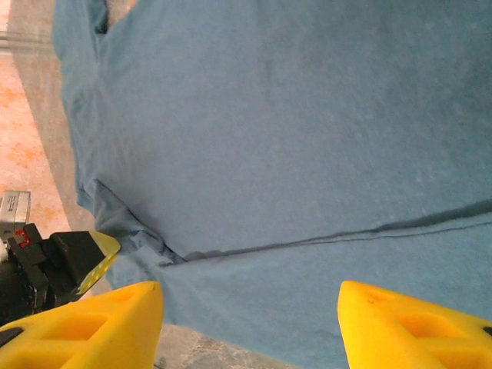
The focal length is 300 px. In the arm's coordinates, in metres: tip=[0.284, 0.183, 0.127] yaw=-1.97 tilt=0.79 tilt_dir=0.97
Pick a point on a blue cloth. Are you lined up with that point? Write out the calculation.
Blue cloth: at (274, 151)
Going straight down, the gripper lands at: (389, 201)
Error right in the picture ≈ -0.083 m
Error up in the picture ≈ 0.017 m
Picture right, in the arm's axes = (cos(yaw), sin(yaw)) = (cos(-1.97), sin(-1.97)) = (-0.389, -0.921)
Picture up, in the arm's axes = (-sin(yaw), cos(yaw)) = (0.921, -0.389)
Move = error right × picture right + error up × picture up = -0.083 × (-0.389, -0.921) + 0.017 × (0.921, -0.389) = (0.048, 0.070) m
New position = tip + move = (0.284, 0.183) + (0.048, 0.070) = (0.332, 0.253) m
Distance to move = √(0.048² + 0.070²) = 0.085 m
Lined up (within 0.02 m)? 0.085 ≥ 0.02, so no
